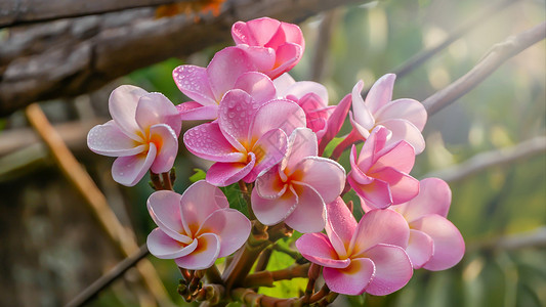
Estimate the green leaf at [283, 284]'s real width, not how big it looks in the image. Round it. about 3cm
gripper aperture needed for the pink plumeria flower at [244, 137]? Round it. about 6cm
